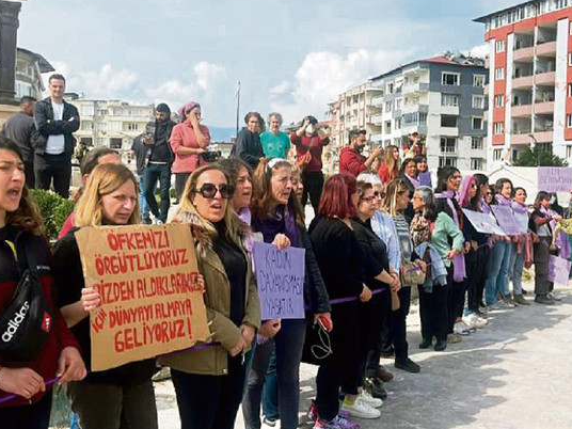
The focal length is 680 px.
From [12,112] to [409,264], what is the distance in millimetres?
14507

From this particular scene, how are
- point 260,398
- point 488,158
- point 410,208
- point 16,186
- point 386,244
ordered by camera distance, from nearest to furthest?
1. point 16,186
2. point 260,398
3. point 386,244
4. point 410,208
5. point 488,158

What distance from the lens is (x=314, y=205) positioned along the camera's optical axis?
11.5 m

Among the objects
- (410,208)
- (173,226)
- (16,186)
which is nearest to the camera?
(16,186)

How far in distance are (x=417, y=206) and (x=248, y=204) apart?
436cm

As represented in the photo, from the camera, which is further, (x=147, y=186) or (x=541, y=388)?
(x=147, y=186)

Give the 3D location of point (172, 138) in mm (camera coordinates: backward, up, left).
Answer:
(-10621, 1188, 1771)

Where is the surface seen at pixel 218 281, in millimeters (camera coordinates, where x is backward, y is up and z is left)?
(-4135, -405, 411)

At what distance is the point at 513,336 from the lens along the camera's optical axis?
32.1 ft

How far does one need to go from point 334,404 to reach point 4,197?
3491mm

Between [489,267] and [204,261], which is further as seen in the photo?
[489,267]

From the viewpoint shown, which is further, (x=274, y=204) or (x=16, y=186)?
(x=274, y=204)

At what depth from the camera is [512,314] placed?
11.5 metres

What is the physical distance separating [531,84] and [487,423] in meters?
74.8

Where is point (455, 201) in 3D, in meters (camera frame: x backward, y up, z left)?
(-9.68, 0.19, -2.38)

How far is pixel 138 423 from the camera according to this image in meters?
3.61

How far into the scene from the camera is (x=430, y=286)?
8507 millimetres

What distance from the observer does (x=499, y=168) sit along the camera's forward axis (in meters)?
32.5

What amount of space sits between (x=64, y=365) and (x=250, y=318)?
1.38m

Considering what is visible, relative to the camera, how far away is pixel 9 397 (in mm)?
2933

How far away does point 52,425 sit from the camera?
5599 millimetres

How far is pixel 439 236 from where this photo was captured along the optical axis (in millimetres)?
8815

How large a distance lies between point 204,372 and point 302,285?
1344 millimetres
